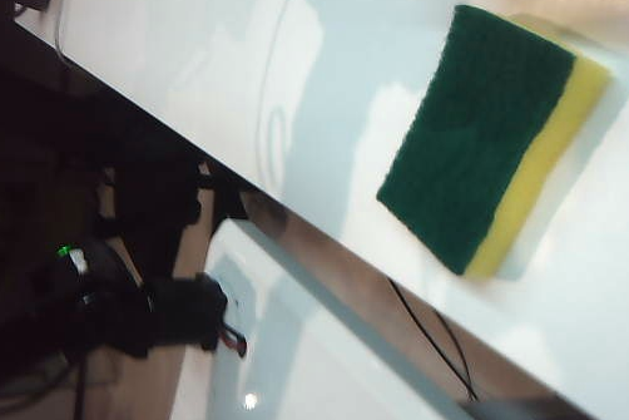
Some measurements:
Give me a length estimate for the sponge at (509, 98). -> 10.0 cm or so.
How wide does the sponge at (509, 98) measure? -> 6.8 cm or so.
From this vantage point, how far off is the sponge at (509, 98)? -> Somewhere near 23.5 cm.
